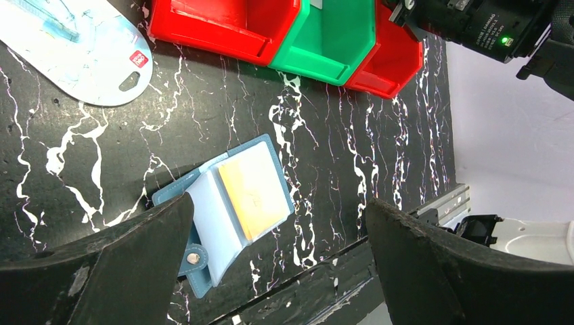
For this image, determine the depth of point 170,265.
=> Point 170,265 sits about 12.1cm away.
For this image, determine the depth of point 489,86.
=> Point 489,86 sits about 65.0cm away.
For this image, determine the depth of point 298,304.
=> Point 298,304 sits about 37.8cm away.
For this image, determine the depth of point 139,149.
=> Point 139,149 sits about 25.4cm away.
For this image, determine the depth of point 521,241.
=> Point 521,241 sits about 39.8cm away.
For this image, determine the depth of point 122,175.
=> Point 122,175 sits about 24.6cm away.
